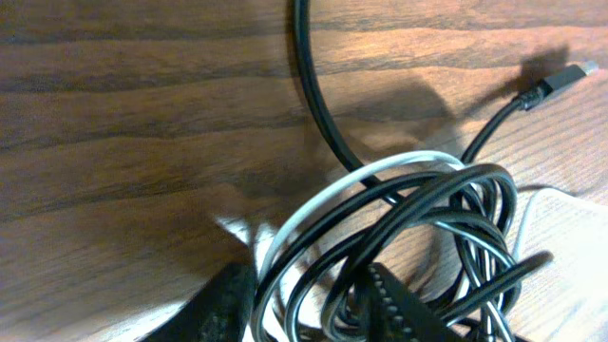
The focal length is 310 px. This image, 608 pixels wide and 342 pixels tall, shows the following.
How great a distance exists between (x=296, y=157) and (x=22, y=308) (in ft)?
0.258

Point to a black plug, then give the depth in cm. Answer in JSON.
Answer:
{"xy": [560, 80], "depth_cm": 12.9}

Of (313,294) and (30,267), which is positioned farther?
(313,294)

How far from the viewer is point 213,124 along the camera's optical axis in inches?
3.18

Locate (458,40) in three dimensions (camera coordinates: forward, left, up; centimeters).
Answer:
(10.8, -5.4, 4.6)

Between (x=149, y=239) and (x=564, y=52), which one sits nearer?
(x=149, y=239)

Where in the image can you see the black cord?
[313,105]

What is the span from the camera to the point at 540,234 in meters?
0.180

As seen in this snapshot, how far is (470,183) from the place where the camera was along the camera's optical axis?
106 millimetres

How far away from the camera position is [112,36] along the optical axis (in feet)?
0.217

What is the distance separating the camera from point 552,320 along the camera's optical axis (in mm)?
229

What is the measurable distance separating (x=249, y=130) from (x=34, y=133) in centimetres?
4.7

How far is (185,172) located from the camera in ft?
0.267

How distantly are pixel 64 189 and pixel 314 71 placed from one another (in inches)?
2.70

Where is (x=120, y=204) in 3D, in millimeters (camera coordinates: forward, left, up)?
(77, 47, -8)

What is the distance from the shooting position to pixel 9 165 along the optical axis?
0.065m

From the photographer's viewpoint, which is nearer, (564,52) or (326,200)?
(326,200)

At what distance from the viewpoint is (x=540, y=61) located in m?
0.132
